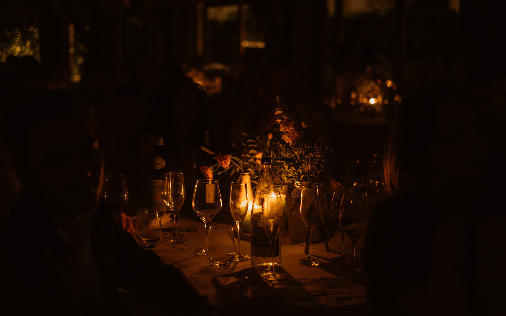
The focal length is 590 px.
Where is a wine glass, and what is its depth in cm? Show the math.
Position in the image: (272, 228)
Edges: (272, 193), (272, 279)
Size in the image = 279 − 193 = 86 px
True size ≈ 21.9 cm
Distance from the camera = focal length × true size ÷ size in the image = 590 × 21.9 ÷ 86 = 150.2 cm
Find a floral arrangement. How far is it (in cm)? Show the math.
Position in the image: (281, 151)
Edges: (200, 168), (330, 149)
Size in the image = √((330 − 200)² + (168 − 149)²) = 131 px
True size ≈ 38.0 cm
Distance from the camera = focal length × true size ÷ size in the image = 590 × 38.0 ÷ 131 = 171.1 cm
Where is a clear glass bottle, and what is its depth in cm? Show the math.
Position in the image: (258, 221)
Edges: (263, 158), (263, 269)
Size in the image = 269 − 158 = 111 px
True size ≈ 28.9 cm
Distance from the camera = focal length × true size ÷ size in the image = 590 × 28.9 ÷ 111 = 153.6 cm
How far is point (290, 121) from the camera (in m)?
1.660
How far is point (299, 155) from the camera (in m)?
1.679
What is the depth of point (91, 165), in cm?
117.4
